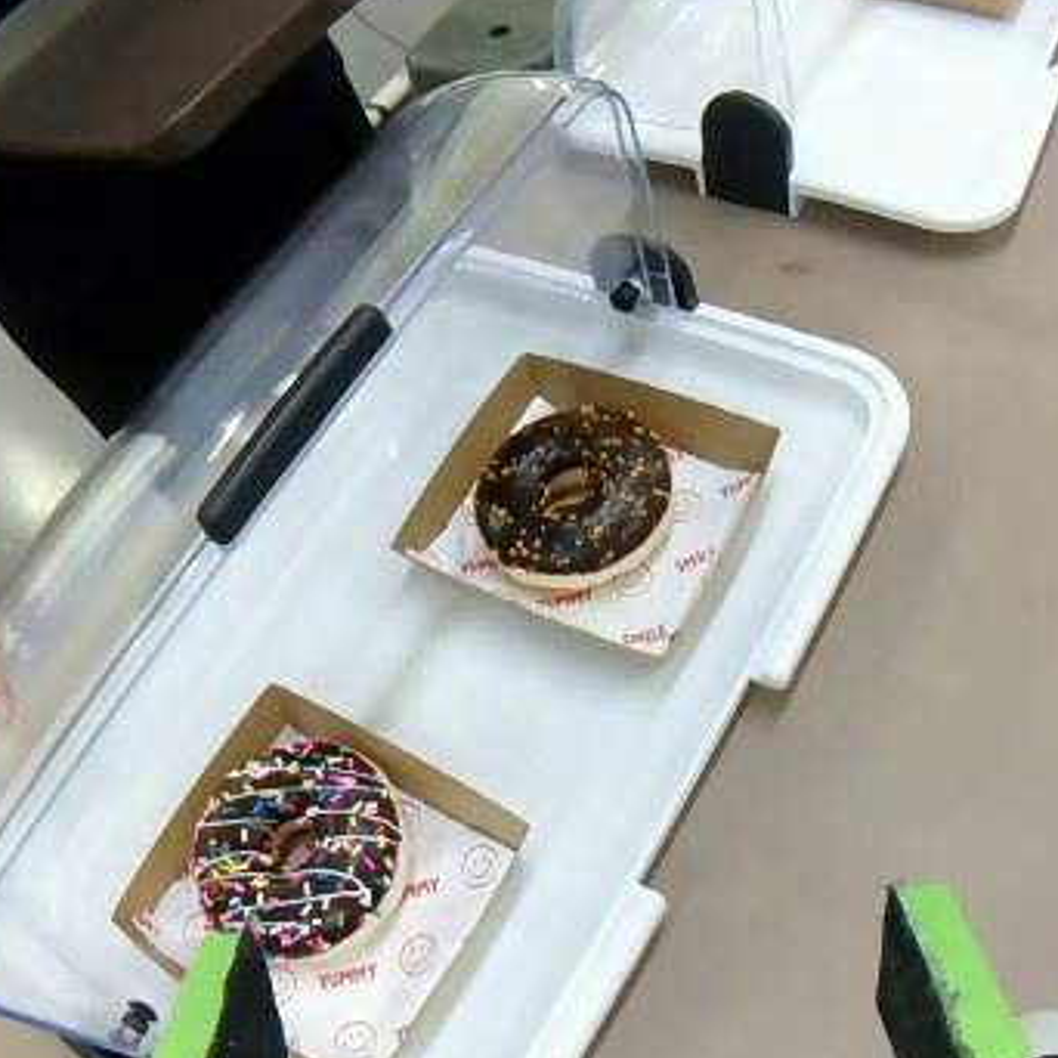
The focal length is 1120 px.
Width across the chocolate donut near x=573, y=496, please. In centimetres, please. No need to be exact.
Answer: 9 centimetres
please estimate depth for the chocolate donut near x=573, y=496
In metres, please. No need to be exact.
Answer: 0.51 metres
